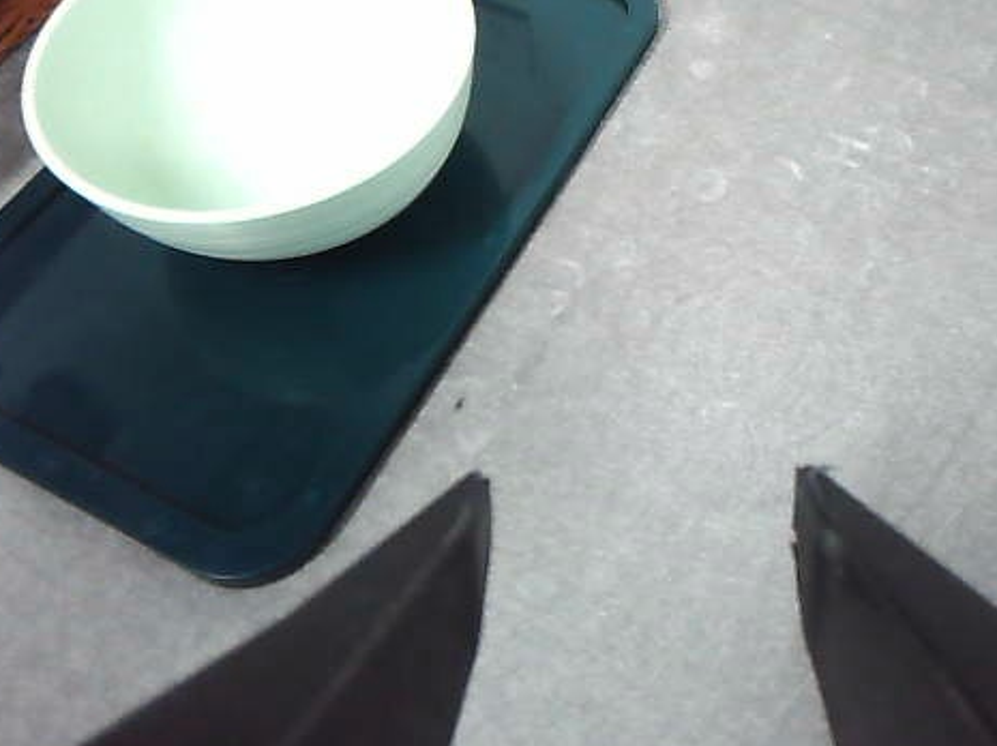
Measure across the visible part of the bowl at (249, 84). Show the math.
True span: about 13.0 cm
Opposite edges: (24, 80), (470, 80)
Span in pixels = 470 - 24 = 446 px
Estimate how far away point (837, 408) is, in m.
0.30
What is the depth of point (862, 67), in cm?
37.7
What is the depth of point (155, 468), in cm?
28.6
